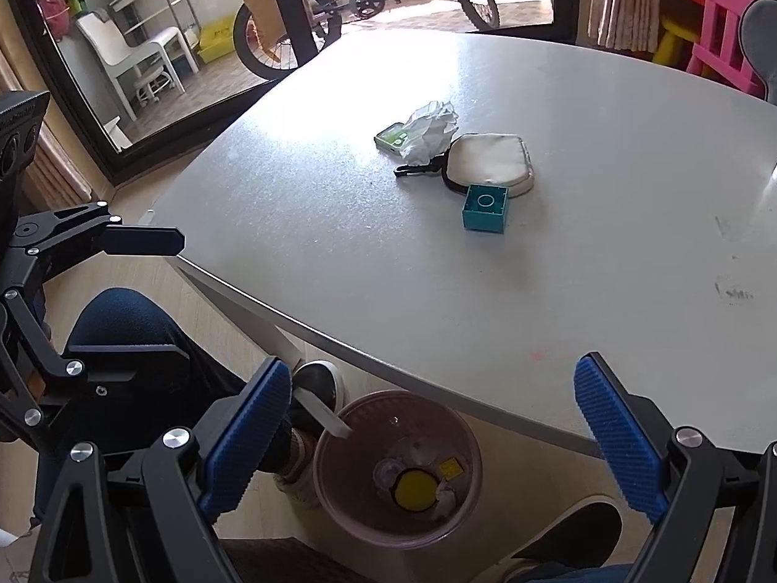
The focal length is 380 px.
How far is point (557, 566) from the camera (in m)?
0.327
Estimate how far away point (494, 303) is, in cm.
25.9
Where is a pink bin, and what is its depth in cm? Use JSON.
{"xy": [391, 419], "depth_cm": 52.7}
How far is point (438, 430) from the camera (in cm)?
57.0
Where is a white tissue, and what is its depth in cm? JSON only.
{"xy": [431, 126], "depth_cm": 31.7}
